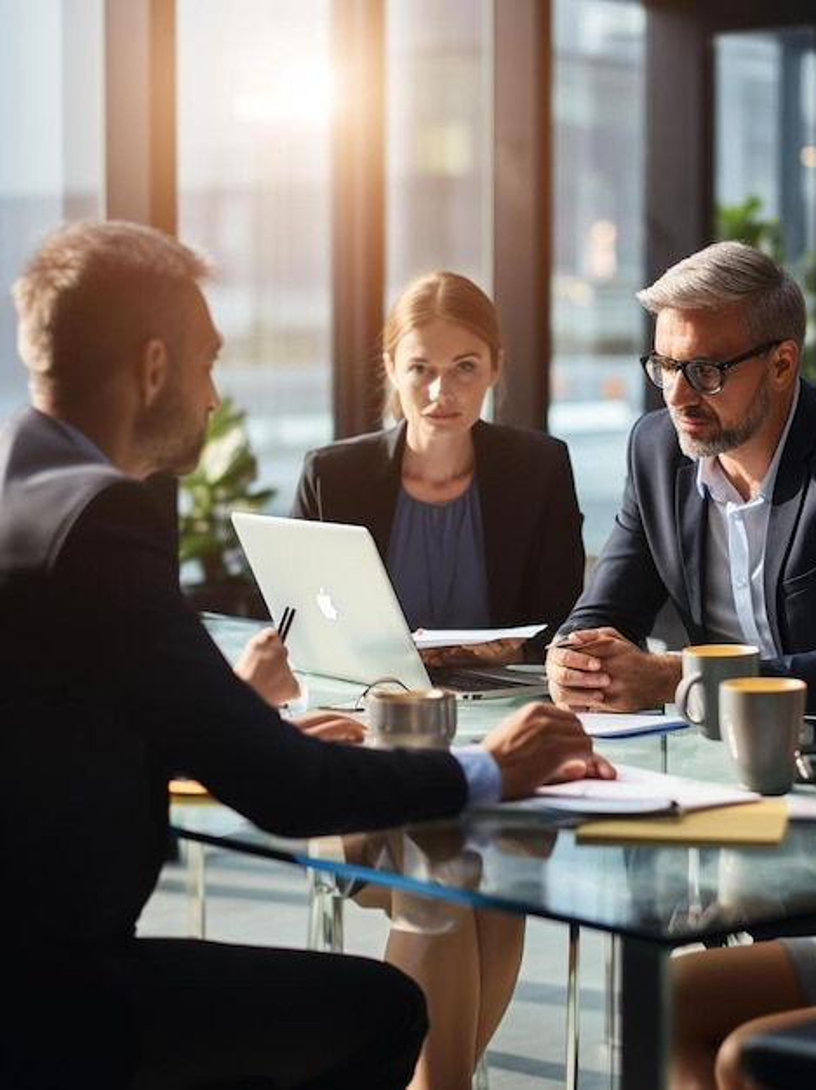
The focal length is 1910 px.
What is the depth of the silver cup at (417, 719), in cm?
214.3
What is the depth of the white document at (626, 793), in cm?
201.4
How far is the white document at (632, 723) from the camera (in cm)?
251.4
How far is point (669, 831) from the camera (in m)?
1.895
